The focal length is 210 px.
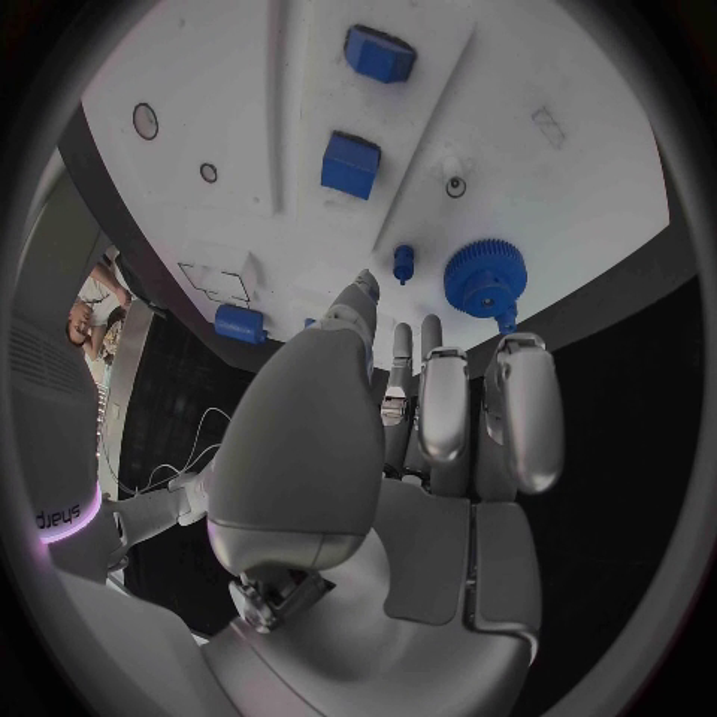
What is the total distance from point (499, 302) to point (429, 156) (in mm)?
96

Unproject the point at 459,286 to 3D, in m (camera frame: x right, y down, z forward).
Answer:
(0.070, -0.042, 0.131)

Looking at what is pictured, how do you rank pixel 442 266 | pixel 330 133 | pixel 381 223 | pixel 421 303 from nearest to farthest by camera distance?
pixel 330 133
pixel 381 223
pixel 442 266
pixel 421 303

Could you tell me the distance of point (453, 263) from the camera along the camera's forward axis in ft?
0.407

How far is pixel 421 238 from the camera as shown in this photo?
11.6 centimetres

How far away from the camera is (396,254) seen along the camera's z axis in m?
0.125

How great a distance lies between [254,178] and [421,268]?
0.116 m

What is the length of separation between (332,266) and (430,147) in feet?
0.304

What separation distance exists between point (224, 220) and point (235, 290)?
0.195 feet

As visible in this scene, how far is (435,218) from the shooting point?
0.102 meters

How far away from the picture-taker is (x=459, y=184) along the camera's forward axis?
0.233 ft

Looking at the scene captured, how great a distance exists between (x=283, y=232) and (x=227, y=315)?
14.1 cm

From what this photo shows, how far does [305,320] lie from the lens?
0.217 metres

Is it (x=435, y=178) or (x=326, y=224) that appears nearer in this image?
(x=435, y=178)

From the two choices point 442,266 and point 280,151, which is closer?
point 280,151

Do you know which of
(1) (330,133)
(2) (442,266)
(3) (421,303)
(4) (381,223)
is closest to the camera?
(1) (330,133)

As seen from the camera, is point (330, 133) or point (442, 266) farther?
point (442, 266)

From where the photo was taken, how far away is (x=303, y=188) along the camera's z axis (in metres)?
0.090

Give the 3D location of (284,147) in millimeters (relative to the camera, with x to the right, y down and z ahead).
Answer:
(-38, -85, 77)

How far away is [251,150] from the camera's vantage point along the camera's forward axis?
0.233ft

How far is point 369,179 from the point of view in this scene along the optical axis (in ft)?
0.227

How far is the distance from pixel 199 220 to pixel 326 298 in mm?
118

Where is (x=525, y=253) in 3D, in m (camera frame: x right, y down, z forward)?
(0.114, -0.059, 0.107)
